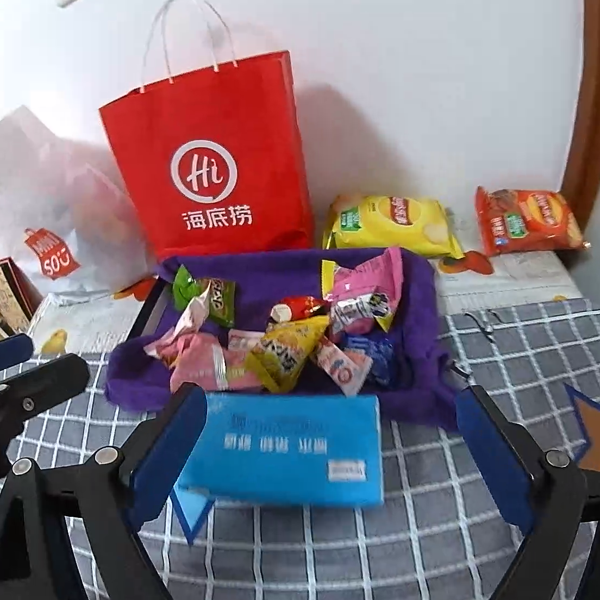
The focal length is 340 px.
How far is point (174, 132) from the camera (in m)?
0.323
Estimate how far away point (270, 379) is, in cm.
30.0
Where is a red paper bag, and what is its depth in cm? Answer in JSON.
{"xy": [206, 144], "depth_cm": 34.0}
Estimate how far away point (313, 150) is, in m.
0.477
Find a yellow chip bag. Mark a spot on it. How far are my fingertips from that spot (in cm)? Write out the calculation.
Where the fingertips would meet: at (334, 388), depth ≈ 12.9 cm
Yellow chip bag: at (375, 220), depth ≈ 45.7 cm
Ahead = object depth - fingertip depth = 45.7 - 12.9 = 32.8 cm
Right of the fingertips ≈ 6.0 cm
Down from the fingertips ≈ -14.1 cm
Distance = √(ahead² + right² + down²) = √(32.8² + 6.0² + (-14.1)²) = 36.2 cm
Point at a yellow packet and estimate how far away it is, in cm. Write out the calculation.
Pixel: (281, 351)
Edge pixels: (265, 334), (306, 358)
Size in pixels = √((306 - 265)² + (358 - 334)²) = 48 px
Actual size ≈ 4.5 cm
Depth = focal length × actual size / size in pixels = 340 × 4.5 / 48 = 31.9 cm
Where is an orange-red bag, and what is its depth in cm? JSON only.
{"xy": [517, 220], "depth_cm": 45.4}
